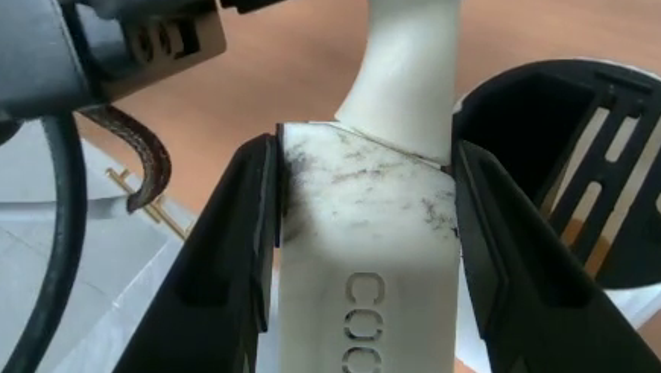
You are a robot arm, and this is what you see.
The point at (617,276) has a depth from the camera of 23cm.
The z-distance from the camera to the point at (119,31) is 9cm.
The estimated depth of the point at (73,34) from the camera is 8cm.
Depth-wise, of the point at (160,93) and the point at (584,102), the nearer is the point at (584,102).
